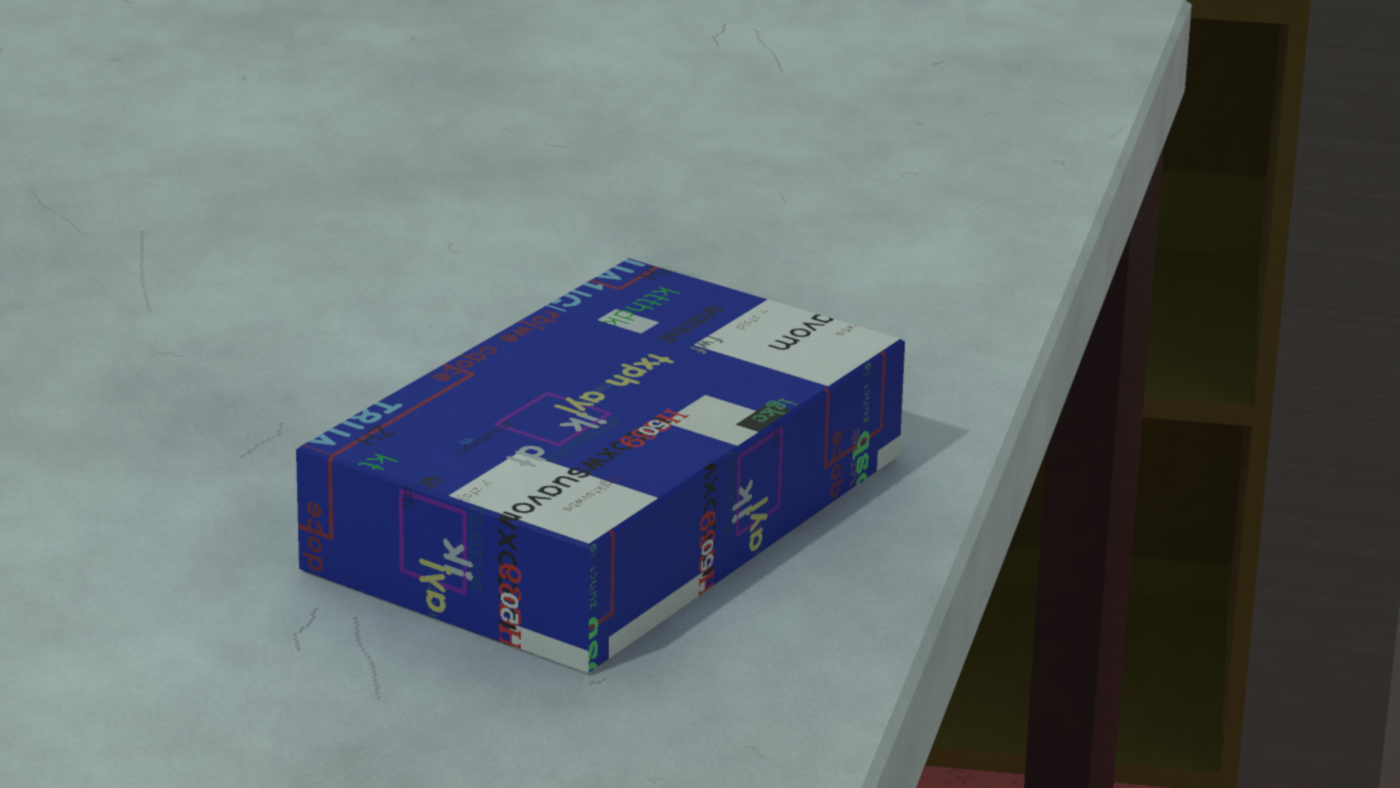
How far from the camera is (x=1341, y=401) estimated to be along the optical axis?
5.643ft

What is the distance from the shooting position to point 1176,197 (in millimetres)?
2496

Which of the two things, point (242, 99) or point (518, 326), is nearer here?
point (518, 326)

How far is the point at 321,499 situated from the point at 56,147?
0.239 m

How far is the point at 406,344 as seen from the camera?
901 millimetres

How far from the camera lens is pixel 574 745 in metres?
0.745

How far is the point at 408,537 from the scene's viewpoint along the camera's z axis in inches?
30.81

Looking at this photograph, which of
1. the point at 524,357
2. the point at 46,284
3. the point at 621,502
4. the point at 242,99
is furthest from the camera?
the point at 242,99

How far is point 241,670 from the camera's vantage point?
2.519 feet

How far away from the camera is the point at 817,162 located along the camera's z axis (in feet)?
3.288

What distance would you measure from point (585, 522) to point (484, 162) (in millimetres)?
249

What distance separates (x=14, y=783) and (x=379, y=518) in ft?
0.314

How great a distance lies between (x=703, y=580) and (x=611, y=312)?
0.079 metres

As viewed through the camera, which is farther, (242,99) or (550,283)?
(242,99)

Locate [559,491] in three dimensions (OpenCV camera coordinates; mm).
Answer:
(-27, 19, 776)

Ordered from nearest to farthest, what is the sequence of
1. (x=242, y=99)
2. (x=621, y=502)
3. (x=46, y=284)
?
(x=621, y=502) → (x=46, y=284) → (x=242, y=99)

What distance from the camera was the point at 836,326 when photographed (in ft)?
2.779

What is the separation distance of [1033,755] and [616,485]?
1206 millimetres

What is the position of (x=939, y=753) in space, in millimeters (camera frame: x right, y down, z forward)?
(146, 220, 2443)

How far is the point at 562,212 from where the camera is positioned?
0.970 metres

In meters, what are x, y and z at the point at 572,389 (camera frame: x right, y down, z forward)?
(-0.026, -0.001, 0.817)

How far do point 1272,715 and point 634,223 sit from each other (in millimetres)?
891

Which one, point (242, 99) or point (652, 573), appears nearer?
point (652, 573)
